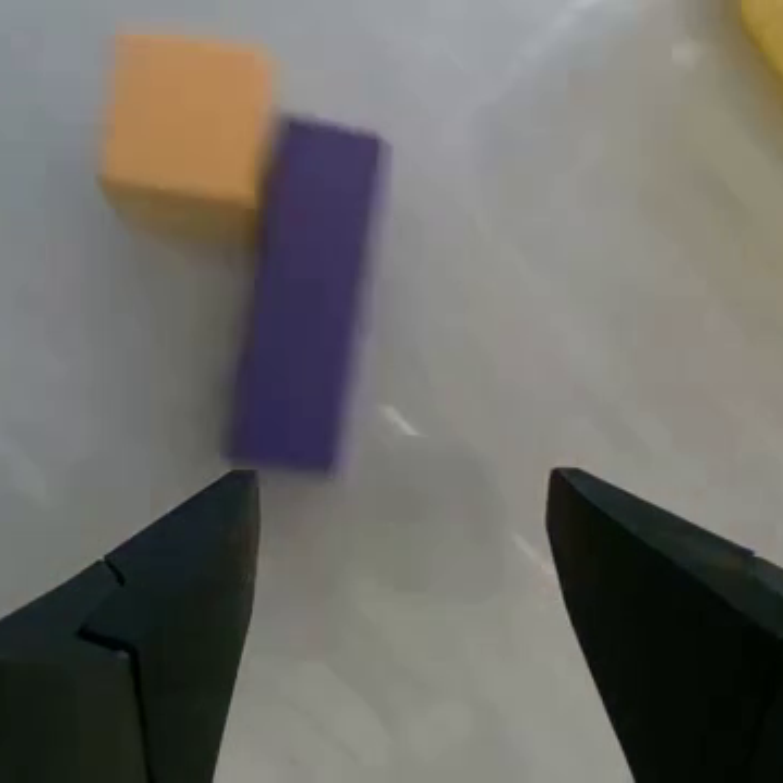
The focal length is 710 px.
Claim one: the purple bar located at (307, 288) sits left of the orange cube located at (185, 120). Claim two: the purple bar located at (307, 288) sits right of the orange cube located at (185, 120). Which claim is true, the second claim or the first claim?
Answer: the second claim
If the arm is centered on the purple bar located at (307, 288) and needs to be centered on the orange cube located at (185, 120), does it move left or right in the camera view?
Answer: left
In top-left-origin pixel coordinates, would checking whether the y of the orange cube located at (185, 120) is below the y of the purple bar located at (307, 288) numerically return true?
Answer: yes
